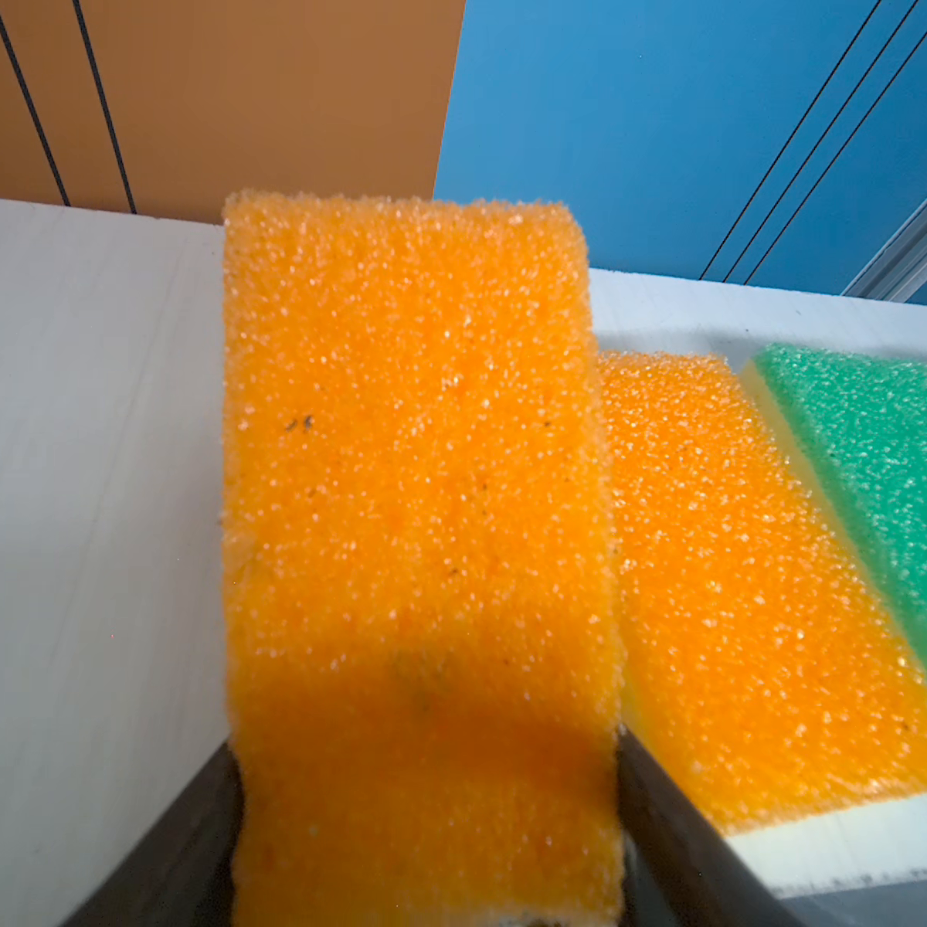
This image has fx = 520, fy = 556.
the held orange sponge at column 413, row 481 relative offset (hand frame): left 2 mm / up 48 mm / forward 8 mm
